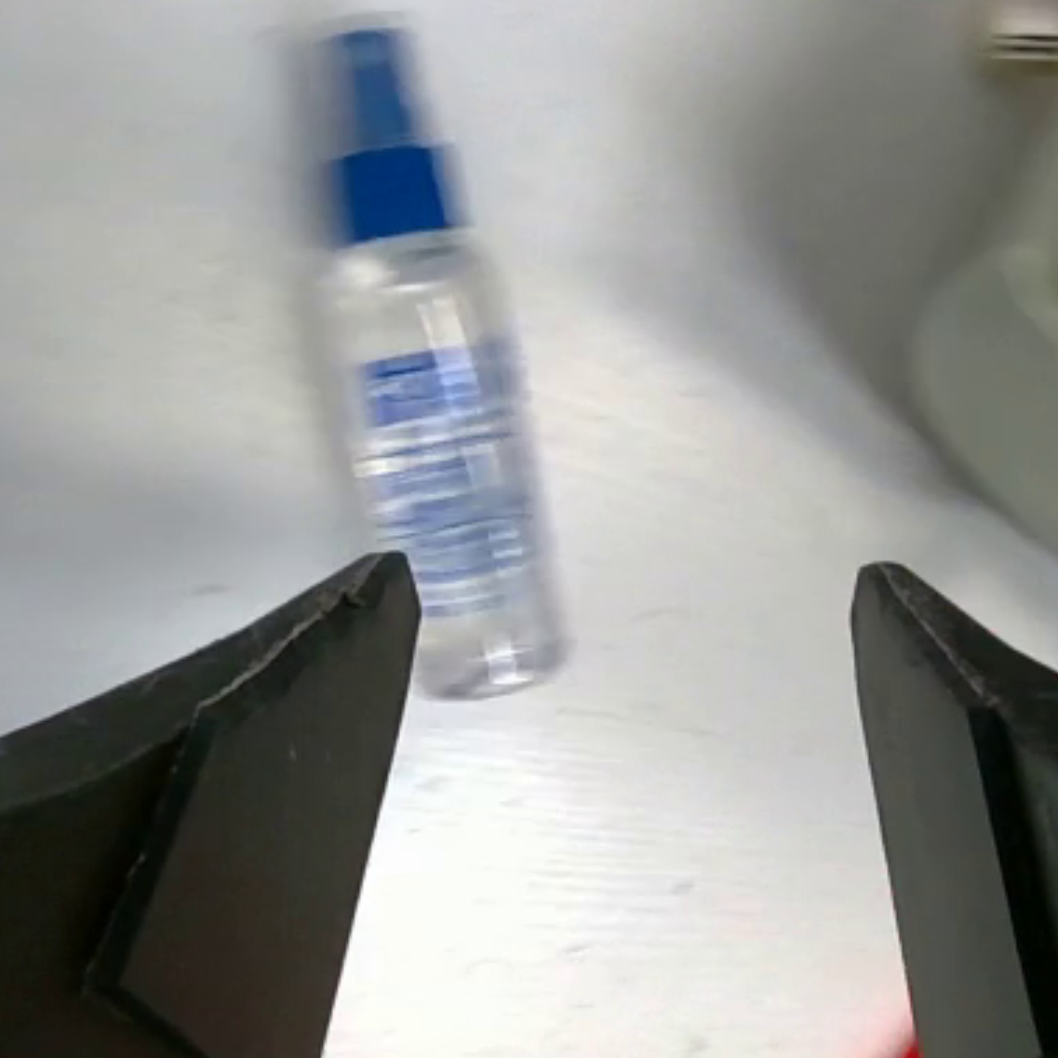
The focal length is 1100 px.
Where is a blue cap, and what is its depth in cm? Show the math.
Location: (389, 171)
Edges: (362, 32), (398, 235)
Span in pixels = sqrt((398 - 362)**2 + (235 - 32)**2) = 206 px
Real span ~ 3.8 cm
Depth = focal length * real span / span in pixels = 1100 * 3.8 / 206 = 20.3 cm
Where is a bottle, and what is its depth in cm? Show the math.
Location: (439, 420)
Edges: (375, 30), (479, 695)
Span in pixels = sqrt((479 - 375)**2 + (695 - 30)**2) = 673 px
Real span ~ 13.1 cm
Depth = focal length * real span / span in pixels = 1100 * 13.1 / 673 = 21.4 cm
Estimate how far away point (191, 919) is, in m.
0.083
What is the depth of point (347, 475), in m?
0.224
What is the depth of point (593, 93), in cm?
24.2
